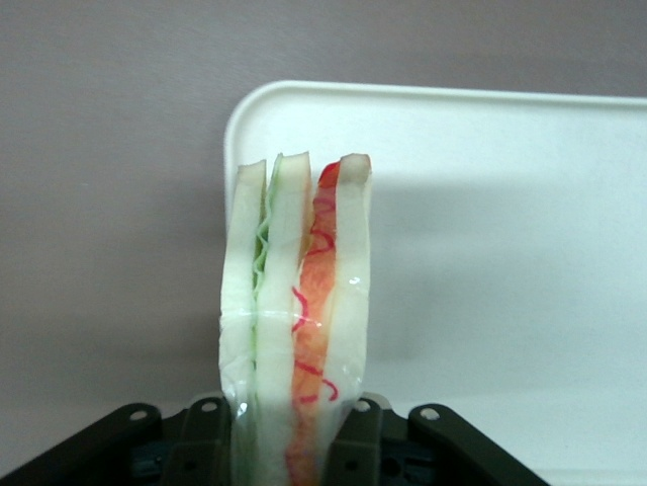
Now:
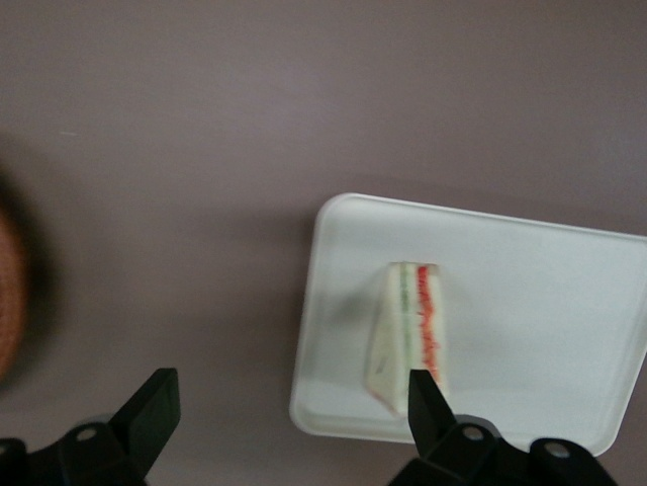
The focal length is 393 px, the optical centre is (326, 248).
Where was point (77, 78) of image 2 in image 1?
out of view
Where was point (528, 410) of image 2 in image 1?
[627, 435]
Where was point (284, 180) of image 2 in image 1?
[156, 77]
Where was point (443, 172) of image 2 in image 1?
[449, 28]
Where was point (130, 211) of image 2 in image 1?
out of view
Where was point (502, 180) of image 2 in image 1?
[566, 31]
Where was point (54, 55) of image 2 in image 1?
out of view
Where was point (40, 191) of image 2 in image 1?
out of view
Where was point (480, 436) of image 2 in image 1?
on the gripper
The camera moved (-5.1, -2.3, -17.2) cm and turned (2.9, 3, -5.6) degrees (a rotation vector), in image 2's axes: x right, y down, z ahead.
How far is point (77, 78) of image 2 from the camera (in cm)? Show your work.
Same point in image 1: out of view, so can't triangulate
Estimated depth ~ 34.8 cm
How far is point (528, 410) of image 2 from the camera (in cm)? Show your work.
Same point in image 1: (627, 435)
Lens distortion: small
Without the rotation = (627, 435) rotated by (-2.9, -3, 5.6) degrees = (583, 480)
Shift in y = 480 - 410 = 70 px
Pixels from centre = 480 - 248 = 232 px
Depth = (focal length * move down - pixels from centre * move ahead) / shift = (393 * (-2.3) - 232 * (-17.2)) / 70 = (-903.9 - (-3990.4)) / 70 = 3086.5 / 70 = 44.1 cm
